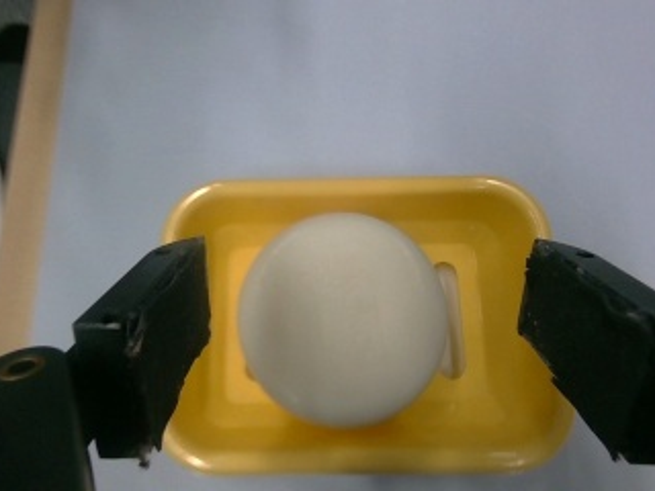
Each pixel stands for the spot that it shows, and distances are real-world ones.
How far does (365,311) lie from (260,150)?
9.8 cm

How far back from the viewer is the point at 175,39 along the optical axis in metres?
0.209

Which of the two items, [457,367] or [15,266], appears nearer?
[457,367]

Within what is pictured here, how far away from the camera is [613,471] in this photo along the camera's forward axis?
0.163 m

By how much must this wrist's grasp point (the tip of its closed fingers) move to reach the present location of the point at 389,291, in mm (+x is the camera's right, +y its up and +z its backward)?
(11, -7, -17)

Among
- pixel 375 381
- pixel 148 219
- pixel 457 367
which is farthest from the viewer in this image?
pixel 148 219

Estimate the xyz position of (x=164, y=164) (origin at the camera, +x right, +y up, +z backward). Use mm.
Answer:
(-71, 35, -192)

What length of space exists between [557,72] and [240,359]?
0.617 ft

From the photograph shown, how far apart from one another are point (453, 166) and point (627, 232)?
0.076 m

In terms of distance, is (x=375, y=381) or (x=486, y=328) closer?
(x=375, y=381)

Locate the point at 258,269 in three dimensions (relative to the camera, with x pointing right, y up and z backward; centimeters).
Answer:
(-2.1, -0.7, -13.5)

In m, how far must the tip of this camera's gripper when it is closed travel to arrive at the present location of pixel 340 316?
0.021

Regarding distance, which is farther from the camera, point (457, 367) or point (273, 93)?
point (273, 93)

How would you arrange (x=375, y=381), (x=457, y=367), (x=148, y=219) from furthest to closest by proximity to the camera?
1. (x=148, y=219)
2. (x=457, y=367)
3. (x=375, y=381)

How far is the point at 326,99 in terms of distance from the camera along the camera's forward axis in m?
0.200

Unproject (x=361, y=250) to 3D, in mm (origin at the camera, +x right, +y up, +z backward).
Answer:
(10, -2, -133)

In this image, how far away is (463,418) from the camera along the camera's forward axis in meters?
0.152

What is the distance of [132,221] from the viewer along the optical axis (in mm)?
186

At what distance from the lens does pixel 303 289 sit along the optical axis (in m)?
0.131

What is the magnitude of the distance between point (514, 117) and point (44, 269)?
0.695 feet

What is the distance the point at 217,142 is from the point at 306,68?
5.3cm

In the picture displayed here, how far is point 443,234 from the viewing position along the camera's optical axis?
168 millimetres

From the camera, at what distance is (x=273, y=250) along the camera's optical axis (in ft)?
0.443

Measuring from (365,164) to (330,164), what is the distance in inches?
0.59

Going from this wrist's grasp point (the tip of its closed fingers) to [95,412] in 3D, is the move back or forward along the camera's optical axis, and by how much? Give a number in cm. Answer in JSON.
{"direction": "back", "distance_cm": 4.9}

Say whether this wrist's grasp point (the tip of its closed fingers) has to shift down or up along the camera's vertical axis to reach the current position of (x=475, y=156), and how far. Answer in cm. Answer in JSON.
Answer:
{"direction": "up", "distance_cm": 4.5}

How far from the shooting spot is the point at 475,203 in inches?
6.16
